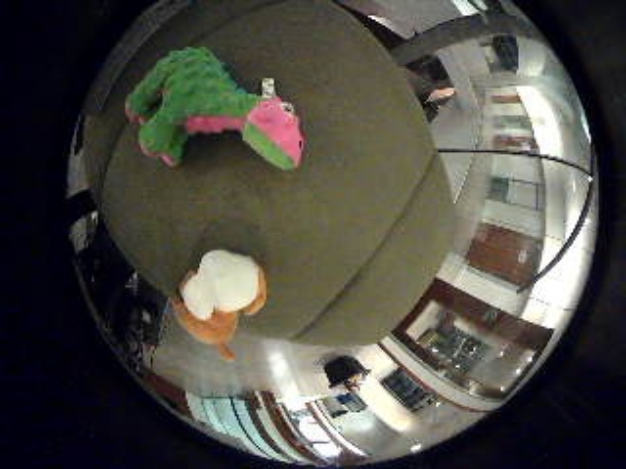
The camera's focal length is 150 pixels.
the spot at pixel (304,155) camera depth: 21.4 cm
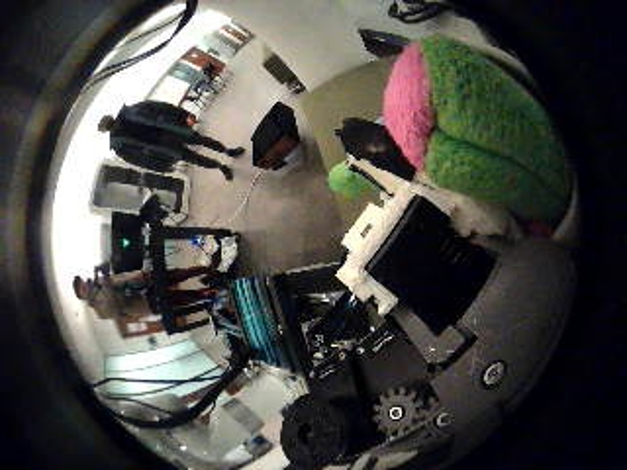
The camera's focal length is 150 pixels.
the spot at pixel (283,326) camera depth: 27.2 cm
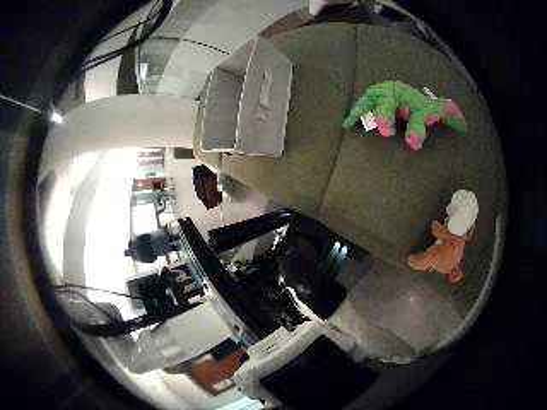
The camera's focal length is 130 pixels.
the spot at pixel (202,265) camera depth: 25.4 cm
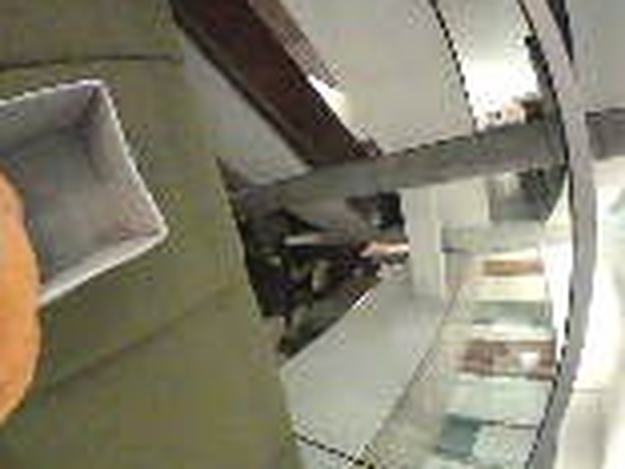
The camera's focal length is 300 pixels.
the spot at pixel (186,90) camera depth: 61.7 cm
